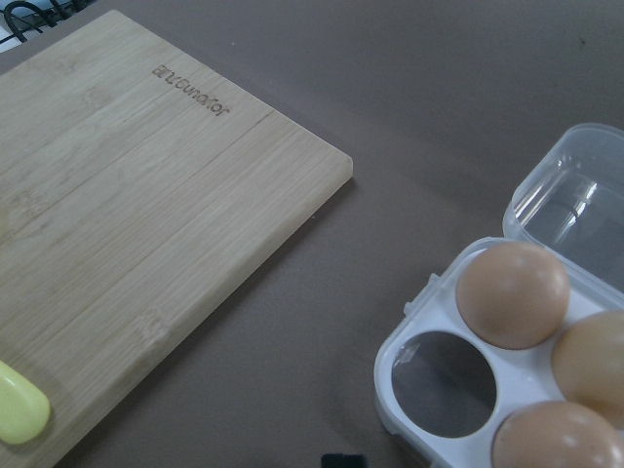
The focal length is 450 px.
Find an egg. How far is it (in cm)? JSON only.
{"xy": [512, 292], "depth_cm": 17.7}
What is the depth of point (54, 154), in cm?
27.6
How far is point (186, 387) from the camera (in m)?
0.218
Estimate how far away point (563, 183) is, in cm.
26.9
